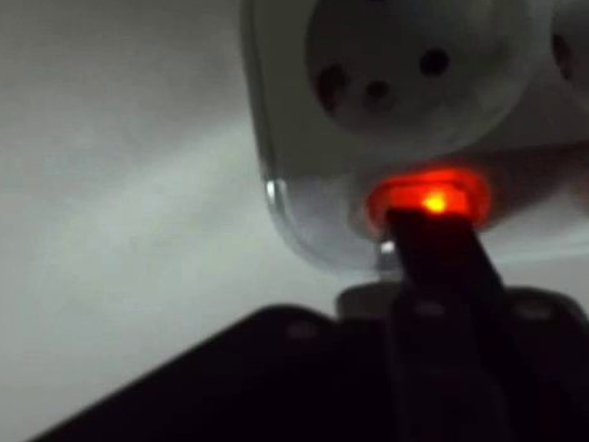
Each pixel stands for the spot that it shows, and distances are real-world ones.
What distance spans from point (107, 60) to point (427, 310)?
98mm

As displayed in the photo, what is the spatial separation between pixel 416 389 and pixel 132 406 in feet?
0.105

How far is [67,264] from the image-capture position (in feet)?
0.700

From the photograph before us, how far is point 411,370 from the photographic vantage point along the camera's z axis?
0.108 metres

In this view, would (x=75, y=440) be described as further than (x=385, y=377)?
No

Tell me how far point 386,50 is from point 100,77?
0.208 ft

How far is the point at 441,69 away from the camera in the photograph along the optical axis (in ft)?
0.568

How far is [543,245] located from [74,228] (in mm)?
104

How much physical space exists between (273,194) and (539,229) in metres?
0.051

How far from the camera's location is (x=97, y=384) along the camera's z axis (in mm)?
229

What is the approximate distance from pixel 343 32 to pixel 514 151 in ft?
0.126

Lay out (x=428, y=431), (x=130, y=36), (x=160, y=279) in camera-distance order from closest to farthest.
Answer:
(x=428, y=431) → (x=130, y=36) → (x=160, y=279)

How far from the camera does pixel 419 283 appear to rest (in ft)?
0.462

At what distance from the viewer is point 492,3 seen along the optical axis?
0.164 m

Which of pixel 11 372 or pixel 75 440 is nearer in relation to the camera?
pixel 75 440

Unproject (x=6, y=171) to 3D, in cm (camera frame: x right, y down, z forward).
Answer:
(-6.4, -1.1, 20.2)

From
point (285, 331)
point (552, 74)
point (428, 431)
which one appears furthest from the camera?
point (552, 74)

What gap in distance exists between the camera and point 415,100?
0.174 m

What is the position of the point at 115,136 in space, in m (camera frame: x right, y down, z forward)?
(-0.040, -0.019, 0.200)

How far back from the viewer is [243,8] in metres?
0.158

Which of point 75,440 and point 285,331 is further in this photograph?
point 285,331

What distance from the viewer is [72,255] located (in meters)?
0.212

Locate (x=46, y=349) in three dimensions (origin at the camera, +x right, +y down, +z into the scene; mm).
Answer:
(-61, 31, 223)
